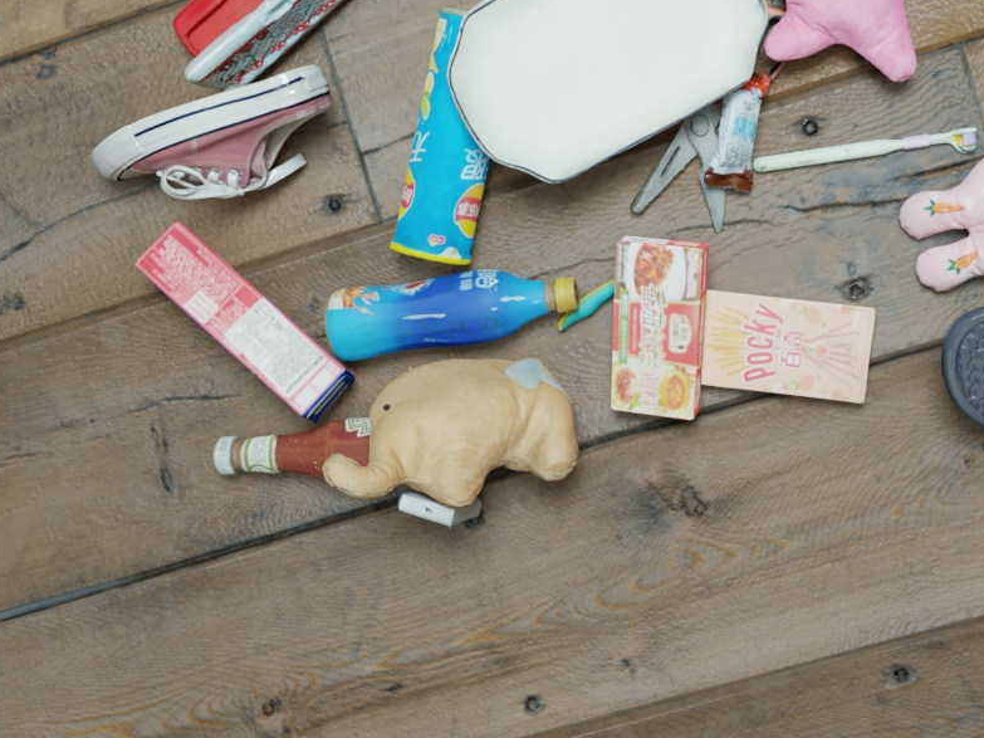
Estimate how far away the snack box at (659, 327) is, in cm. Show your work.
Edge pixels: (663, 239), (653, 416)
Real span across the view ≈ 15.1 cm
Span in the image = sqrt((663 - 653)^2 + (416 - 239)^2) = 177 px
Focal length ≈ 1150 px
Distance from the camera = focal length * real span / span in the image = 1150 * 15.1 / 177 = 98.1 cm
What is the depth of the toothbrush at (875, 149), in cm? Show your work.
Edge pixels: (753, 169), (976, 139)
Real span across the view ≈ 19.3 cm
Span in the image = sqrt((976 - 753)^2 + (169 - 139)^2) = 225 px
Distance from the camera = focal length * real span / span in the image = 1150 * 19.3 / 225 = 98.6 cm
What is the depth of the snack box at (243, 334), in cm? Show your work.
Edge pixels: (154, 241), (334, 402)
Real span across the view ≈ 21.2 cm
Span in the image = sqrt((334 - 154)^2 + (402 - 241)^2) = 241 px
Distance from the camera = focal length * real span / span in the image = 1150 * 21.2 / 241 = 101.2 cm
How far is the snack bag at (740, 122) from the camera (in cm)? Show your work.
Edge pixels: (756, 73), (731, 189)
Real span across the view ≈ 10.0 cm
Span in the image = sqrt((756 - 731)^2 + (189 - 73)^2) = 119 px
Distance from the camera = focal length * real span / span in the image = 1150 * 10.0 / 119 = 96.6 cm
